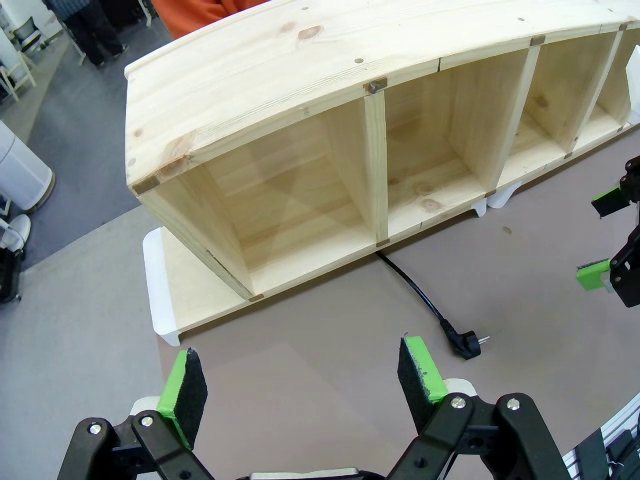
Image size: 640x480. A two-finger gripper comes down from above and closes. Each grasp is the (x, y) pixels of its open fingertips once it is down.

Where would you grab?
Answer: [[421, 312], [437, 299]]

